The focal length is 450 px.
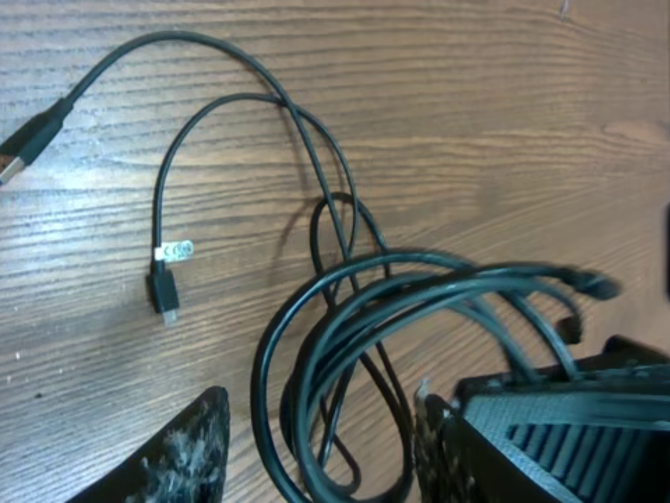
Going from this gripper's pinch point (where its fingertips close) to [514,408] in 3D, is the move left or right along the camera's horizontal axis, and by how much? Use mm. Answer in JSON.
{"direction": "right", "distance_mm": 57}

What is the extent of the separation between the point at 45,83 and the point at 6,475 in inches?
7.04

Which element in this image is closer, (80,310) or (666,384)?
(666,384)

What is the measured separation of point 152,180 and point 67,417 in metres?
0.123

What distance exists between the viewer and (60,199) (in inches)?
8.25

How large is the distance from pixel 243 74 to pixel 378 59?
0.115 m

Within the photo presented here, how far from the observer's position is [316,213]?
0.991ft

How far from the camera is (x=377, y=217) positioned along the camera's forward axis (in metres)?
0.337

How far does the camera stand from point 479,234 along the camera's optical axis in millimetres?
418

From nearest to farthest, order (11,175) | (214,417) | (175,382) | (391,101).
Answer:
(214,417) → (11,175) → (175,382) → (391,101)

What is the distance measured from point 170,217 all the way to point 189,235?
14 mm

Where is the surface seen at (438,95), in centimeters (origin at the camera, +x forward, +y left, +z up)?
(37.5, -8.6, 12.8)

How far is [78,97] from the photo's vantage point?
21.3 centimetres

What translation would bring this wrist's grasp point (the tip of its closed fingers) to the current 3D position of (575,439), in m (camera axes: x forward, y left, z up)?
(0.043, -0.075, -0.023)

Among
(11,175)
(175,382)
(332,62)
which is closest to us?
(11,175)

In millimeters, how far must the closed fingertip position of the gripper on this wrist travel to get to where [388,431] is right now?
284

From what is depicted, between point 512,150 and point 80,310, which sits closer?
point 80,310

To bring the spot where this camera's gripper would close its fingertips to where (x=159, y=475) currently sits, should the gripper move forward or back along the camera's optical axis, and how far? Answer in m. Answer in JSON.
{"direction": "back", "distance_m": 0.036}

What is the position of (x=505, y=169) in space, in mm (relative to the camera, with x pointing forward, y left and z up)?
(442, -166, 79)

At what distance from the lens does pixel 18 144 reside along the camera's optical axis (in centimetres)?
19.7

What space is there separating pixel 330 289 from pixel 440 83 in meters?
0.202

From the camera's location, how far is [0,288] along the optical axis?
0.645 feet

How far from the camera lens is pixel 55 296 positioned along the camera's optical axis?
0.210 metres

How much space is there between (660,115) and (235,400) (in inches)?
30.47

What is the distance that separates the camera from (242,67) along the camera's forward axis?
264 mm

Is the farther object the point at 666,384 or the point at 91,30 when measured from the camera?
the point at 91,30

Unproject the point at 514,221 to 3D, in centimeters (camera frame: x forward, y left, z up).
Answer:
(45.5, -17.9, 3.0)
